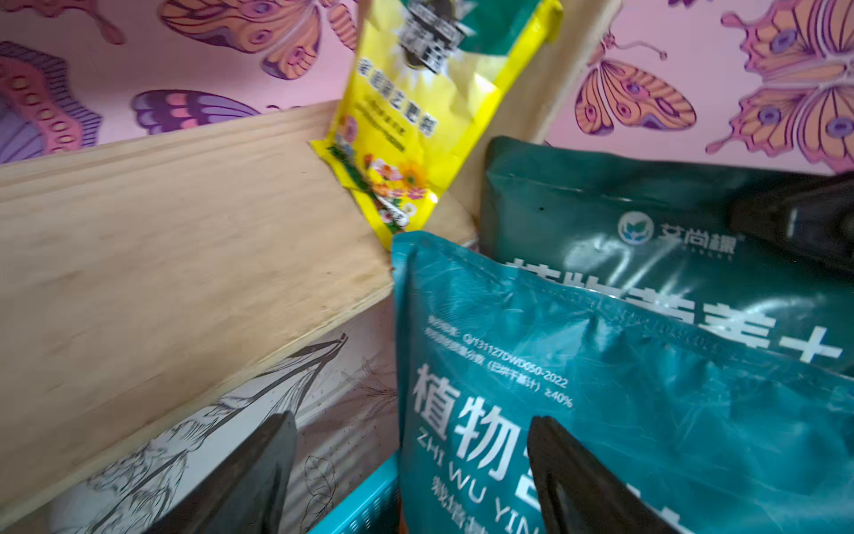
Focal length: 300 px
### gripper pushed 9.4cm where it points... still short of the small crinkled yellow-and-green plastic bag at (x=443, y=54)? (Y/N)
Y

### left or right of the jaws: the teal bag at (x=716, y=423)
Right

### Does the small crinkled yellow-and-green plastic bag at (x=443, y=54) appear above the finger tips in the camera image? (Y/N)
Y

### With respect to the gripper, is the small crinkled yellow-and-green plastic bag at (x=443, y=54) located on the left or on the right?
Right

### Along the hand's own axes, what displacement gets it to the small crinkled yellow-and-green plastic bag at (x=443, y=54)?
Right by 16mm / up by 109mm / forward by 130mm

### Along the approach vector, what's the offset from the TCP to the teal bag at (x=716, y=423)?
12mm

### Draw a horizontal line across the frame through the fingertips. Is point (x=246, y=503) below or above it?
Below

